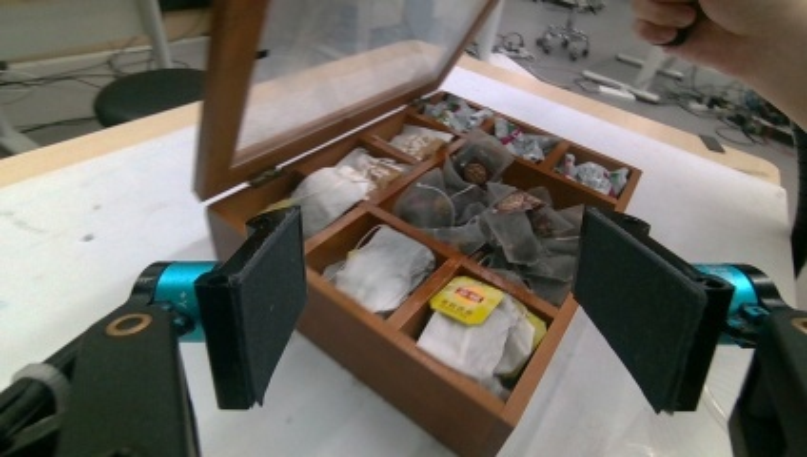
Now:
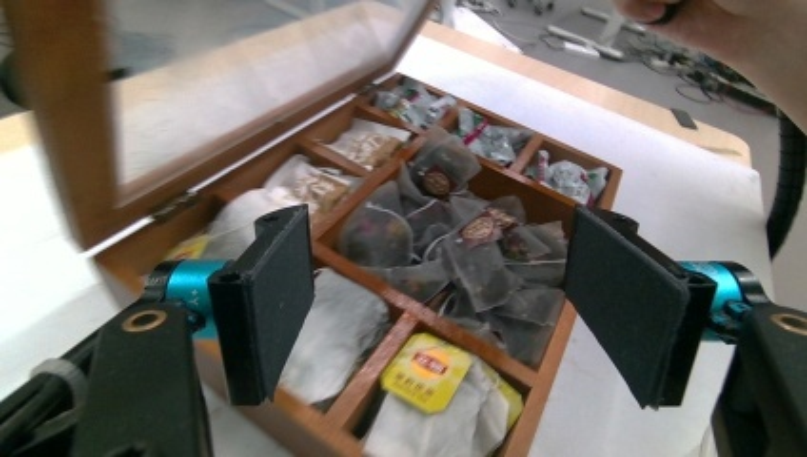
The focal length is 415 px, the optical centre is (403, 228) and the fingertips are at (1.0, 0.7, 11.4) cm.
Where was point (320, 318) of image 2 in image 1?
[382, 257]
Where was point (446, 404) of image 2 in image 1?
[482, 320]
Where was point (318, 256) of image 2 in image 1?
[379, 216]
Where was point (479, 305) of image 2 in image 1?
[511, 257]
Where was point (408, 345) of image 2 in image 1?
[452, 282]
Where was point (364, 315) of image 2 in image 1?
[416, 258]
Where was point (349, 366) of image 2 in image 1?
[404, 292]
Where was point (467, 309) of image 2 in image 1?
[500, 263]
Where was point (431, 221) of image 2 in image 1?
[470, 202]
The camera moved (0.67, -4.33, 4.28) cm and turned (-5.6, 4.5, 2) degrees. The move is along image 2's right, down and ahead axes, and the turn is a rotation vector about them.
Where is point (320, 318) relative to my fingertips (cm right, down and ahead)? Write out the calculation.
Match in image 1: (382, 257)
Lens distortion: small
With the camera's turn undone = (382, 257) rotated by (5.6, -4.5, -2) degrees = (350, 218)
Disparity in y = 218 - 318 = -100 px
Pixels from centre = 218 - 228 = -10 px
Depth = (focal length × move down - pixels from centre × move ahead) / disparity = (415 × (-4.33) - (-10) × 4.28) / (-100) = (-1796.95 - (-42.8)) / (-100) = -1754.15 / (-100) = 17.5 cm
Right of the camera = (x - centre x) × depth / focal length = (320 - 403) × 17.5 / 415 = -3.5 cm
Down from the camera = (y - centre y) × depth / focal length = (318 - 228) × 17.5 / 415 = 3.8 cm
From the fingertips = (right, down, depth) - fingertips = (-3.5, 3.8, 17.5) - (1.0, 0.7, 11.4) = (-4.5, 3.1, 6.1) cm
Would the fingertips close on that exact spot? no
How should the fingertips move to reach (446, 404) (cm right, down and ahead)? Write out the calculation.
Match in image 1: (482, 320)
Lens distortion: small
With the camera's turn undone = (482, 320) rotated by (5.6, -4.5, -2) degrees = (450, 275)
Disparity in y = 275 - 404 = -129 px
Pixels from centre = 275 - 228 = 47 px
Depth = (focal length × move down - pixels from centre × move ahead) / disparity = (415 × (-4.33) - 47 × 4.28) / (-129) = (-1796.95 - 201.16) / (-129) = -1998.11 / (-129) = 15.5 cm
Right of the camera = (x - centre x) × depth / focal length = (446 - 403) × 15.5 / 415 = 1.6 cm
Down from the camera = (y - centre y) × depth / focal length = (404 - 228) × 15.5 / 415 = 6.6 cm
From the fingertips = (right, down, depth) - fingertips = (1.6, 6.6, 15.5) - (1.0, 0.7, 11.4) = (0.6, 5.9, 4.1) cm
Would the fingertips close on that exact spot? no
